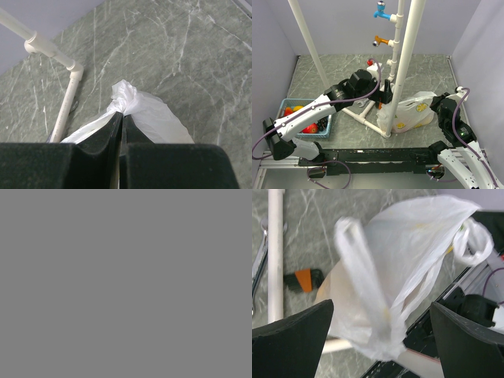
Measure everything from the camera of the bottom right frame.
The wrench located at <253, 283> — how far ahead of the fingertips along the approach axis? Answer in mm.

125 mm

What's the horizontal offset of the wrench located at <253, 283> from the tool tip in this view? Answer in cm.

25.9 cm to the left

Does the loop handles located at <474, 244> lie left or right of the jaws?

right

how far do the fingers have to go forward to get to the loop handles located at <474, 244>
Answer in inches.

4.6 in

